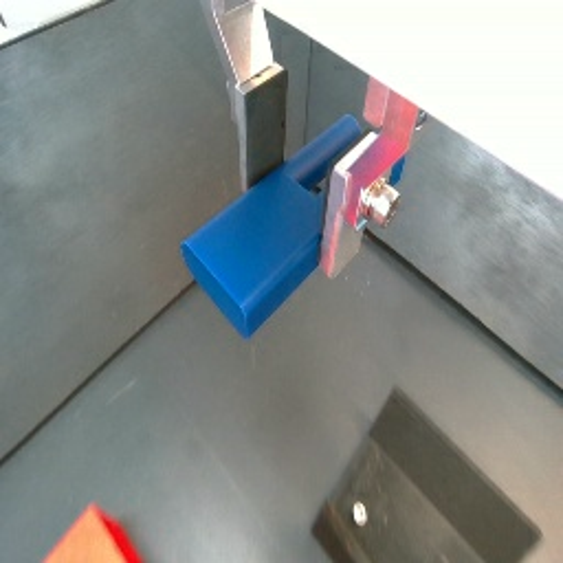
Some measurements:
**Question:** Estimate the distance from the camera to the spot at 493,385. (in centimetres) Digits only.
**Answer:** 32.3

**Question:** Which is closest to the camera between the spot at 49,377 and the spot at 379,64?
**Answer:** spot at 379,64

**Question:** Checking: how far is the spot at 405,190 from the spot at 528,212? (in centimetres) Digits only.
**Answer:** 11.4

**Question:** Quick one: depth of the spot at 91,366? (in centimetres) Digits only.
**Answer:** 31.6

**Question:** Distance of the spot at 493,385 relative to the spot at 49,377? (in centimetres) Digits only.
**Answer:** 40.5

